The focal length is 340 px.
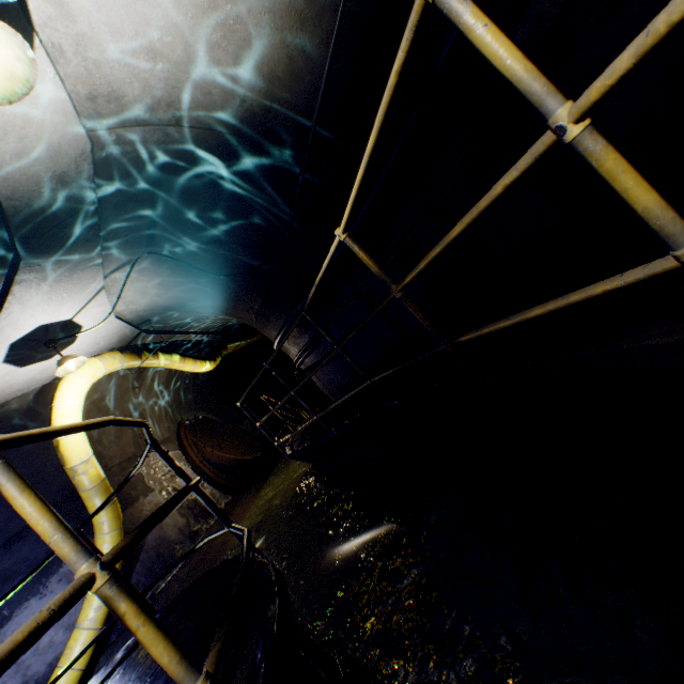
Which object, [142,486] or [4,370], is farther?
[142,486]

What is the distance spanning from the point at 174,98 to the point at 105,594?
3.91 m

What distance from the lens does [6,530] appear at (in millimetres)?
5828

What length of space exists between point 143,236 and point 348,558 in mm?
4818

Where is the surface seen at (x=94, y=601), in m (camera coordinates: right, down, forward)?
(-4.09, 4.28, 5.65)

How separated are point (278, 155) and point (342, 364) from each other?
10.5ft

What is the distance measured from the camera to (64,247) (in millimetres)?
3963

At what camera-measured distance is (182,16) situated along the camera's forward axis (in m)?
2.65

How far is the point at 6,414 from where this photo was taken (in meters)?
5.70

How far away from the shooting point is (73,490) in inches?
261

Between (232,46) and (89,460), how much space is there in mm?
6263

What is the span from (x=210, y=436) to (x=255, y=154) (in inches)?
366

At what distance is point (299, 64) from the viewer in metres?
2.90

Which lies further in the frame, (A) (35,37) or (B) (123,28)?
(B) (123,28)

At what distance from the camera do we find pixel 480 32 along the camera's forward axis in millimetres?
851

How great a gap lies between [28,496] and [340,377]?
16.7ft

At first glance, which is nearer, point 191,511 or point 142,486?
point 142,486

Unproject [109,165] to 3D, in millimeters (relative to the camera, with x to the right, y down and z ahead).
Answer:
(-2477, -1885, 3645)

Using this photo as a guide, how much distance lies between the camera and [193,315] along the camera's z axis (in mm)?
7742

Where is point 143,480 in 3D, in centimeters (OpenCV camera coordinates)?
(-459, 320, 791)

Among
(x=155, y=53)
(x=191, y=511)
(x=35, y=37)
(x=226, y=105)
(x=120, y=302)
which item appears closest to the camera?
(x=35, y=37)

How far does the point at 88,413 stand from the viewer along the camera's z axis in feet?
23.4

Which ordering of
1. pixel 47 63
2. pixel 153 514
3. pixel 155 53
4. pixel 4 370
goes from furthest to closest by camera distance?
pixel 4 370, pixel 155 53, pixel 47 63, pixel 153 514
